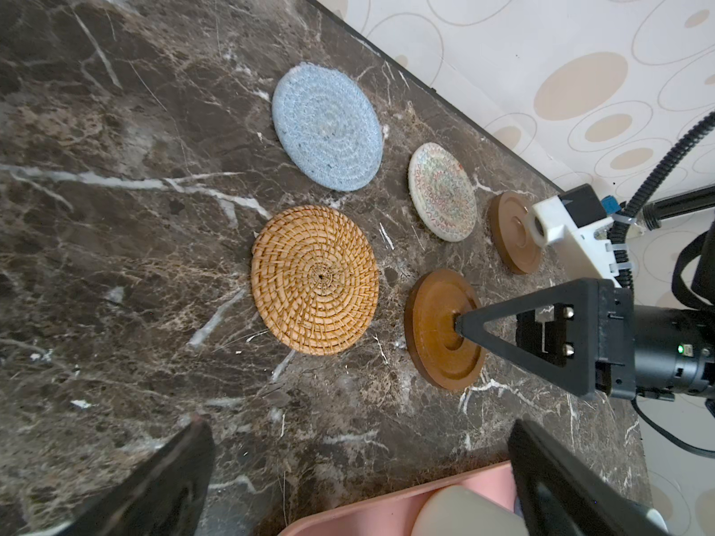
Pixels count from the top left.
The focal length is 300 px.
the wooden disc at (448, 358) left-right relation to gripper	right
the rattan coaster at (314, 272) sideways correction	left: 3.4 cm
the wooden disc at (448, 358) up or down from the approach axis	down
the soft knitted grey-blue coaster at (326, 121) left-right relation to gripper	left
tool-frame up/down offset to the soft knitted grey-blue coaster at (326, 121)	up: 7.7 cm
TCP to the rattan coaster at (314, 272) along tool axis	13.8 cm
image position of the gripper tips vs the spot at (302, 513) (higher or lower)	higher
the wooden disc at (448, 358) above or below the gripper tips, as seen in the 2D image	above
